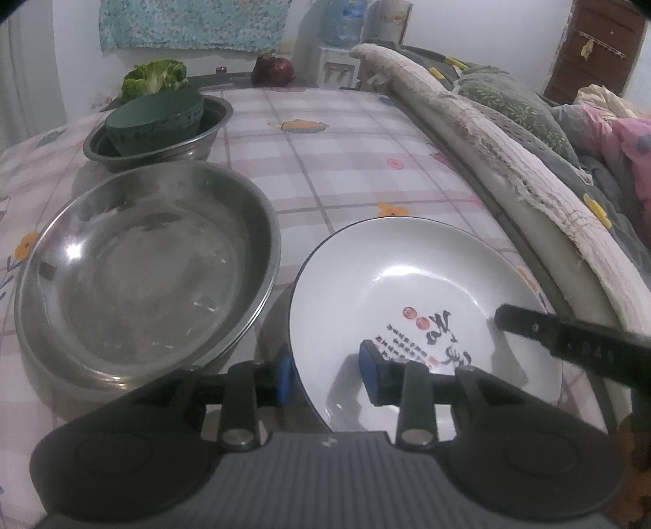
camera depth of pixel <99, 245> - 7.3 in.
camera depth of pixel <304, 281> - 6.6 in.
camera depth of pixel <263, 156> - 12.0 in.
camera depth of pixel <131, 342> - 6.2 in.
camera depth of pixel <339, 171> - 12.0 in.
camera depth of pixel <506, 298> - 7.8 in.
